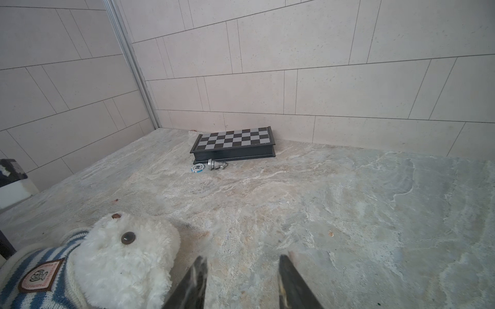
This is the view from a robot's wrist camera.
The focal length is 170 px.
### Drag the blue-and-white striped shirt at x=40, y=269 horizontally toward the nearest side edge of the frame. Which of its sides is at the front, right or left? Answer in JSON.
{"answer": "left"}

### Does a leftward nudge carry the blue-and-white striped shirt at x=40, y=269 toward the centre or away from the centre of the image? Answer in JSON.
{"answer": "away from the centre"}

